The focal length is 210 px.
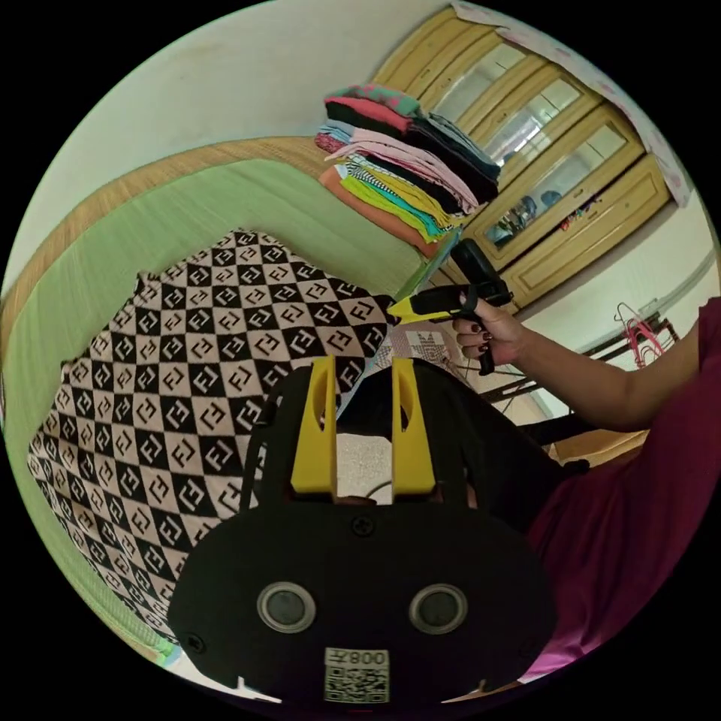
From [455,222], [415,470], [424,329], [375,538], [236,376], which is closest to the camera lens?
[375,538]

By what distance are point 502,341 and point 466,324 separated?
6.7 cm

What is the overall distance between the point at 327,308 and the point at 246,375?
0.152 metres

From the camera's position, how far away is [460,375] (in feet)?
4.132

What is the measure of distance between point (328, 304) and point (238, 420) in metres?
0.208

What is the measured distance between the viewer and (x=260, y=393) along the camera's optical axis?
0.230 metres

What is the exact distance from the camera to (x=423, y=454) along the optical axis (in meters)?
0.071

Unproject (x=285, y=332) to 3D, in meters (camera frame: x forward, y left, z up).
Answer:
(0.276, 0.108, 0.045)

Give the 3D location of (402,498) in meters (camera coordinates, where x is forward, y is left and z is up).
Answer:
(0.061, -0.013, -0.044)

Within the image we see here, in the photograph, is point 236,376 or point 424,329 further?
point 424,329

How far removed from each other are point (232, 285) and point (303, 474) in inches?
13.61

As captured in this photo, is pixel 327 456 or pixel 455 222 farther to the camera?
pixel 455 222

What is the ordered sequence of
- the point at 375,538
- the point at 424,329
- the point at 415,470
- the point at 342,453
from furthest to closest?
the point at 424,329
the point at 342,453
the point at 415,470
the point at 375,538

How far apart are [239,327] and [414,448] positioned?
0.286 metres

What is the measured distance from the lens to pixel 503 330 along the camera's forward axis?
260 millimetres

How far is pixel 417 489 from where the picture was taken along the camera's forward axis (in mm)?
61

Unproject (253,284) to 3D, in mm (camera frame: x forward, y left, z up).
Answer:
(305, 182, 134)

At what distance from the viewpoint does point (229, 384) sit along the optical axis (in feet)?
0.744

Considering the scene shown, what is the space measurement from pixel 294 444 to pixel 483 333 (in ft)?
0.970

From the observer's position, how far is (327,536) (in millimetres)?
44

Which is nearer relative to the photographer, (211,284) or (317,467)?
(317,467)

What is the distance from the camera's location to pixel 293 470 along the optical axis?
0.066 m

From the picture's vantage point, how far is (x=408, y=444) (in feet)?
0.245
